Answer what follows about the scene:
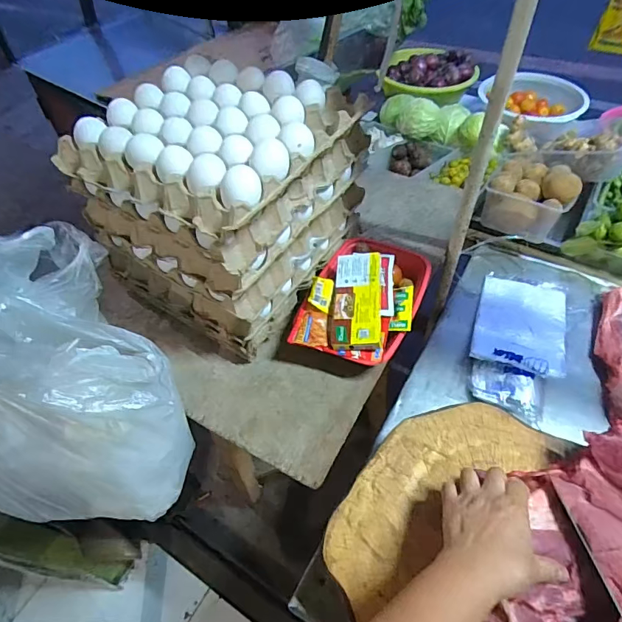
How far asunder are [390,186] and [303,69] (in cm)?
37.3

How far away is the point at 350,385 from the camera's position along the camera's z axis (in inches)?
22.45

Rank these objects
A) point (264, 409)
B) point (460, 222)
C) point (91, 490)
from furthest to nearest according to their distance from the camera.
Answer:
point (460, 222) > point (264, 409) > point (91, 490)

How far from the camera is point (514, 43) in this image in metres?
0.472

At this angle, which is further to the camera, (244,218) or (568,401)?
(568,401)

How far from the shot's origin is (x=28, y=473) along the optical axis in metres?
0.453

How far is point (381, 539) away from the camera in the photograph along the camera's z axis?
50.0 centimetres

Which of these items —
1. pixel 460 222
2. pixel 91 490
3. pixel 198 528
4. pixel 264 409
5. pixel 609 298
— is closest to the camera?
pixel 91 490

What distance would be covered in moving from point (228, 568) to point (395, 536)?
0.923m

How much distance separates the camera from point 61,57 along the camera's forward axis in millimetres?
1573

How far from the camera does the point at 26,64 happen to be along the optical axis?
4.863 feet

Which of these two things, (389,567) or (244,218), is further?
(389,567)

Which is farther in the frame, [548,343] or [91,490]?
[548,343]

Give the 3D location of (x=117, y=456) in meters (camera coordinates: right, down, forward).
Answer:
(-0.207, 0.155, 0.459)

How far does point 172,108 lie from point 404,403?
549 mm

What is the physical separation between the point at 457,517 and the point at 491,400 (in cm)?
29.7

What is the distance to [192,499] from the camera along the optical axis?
1.262 meters

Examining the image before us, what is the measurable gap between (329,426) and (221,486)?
3.033 ft

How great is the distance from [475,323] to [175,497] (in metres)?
0.564

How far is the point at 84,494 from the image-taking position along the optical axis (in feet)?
1.587

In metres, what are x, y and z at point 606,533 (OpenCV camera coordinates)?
(0.296, 0.223, 0.430)

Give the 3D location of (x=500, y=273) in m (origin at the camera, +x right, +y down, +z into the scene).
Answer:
(0.384, -0.075, 0.870)

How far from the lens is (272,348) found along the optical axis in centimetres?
61.5
